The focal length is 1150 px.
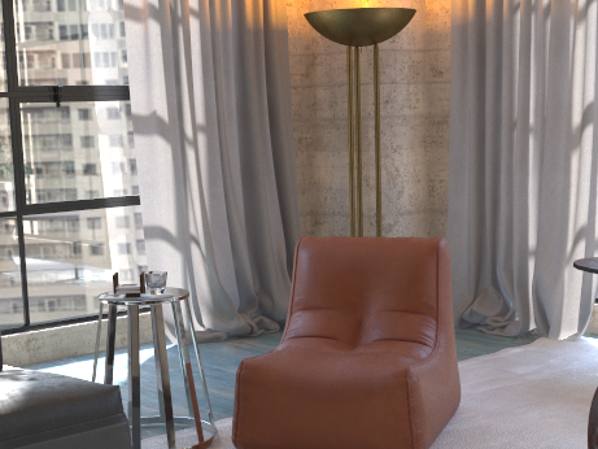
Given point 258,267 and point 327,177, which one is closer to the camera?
point 258,267

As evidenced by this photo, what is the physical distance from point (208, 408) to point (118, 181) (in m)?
2.22

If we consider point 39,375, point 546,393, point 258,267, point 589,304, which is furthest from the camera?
point 258,267

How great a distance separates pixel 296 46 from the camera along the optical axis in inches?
287

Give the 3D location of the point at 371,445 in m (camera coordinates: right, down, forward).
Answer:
(0.27, 0.82, 4.24)

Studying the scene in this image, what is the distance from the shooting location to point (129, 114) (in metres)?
6.59

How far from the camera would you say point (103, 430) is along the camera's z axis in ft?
13.1

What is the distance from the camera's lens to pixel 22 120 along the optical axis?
6.15 metres

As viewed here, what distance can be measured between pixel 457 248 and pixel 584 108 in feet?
3.84

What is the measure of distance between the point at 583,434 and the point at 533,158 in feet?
7.49

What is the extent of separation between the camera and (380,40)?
6368 mm

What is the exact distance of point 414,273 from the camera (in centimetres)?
478

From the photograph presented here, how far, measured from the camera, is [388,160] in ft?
23.5

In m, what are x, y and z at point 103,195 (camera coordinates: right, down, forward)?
(-1.11, -0.16, 6.50)

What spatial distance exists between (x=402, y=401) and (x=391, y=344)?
430 mm

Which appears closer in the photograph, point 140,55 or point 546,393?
point 546,393

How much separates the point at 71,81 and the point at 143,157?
0.56 metres

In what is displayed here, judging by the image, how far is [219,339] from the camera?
6623 millimetres

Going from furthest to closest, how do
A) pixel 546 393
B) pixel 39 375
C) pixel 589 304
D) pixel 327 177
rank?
pixel 327 177, pixel 589 304, pixel 546 393, pixel 39 375

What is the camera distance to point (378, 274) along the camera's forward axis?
4828 mm

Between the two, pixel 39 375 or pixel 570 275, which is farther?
pixel 570 275

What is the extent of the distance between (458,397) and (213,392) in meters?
1.22

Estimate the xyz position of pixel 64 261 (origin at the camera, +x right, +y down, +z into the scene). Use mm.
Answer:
(-1301, 205, 6353)
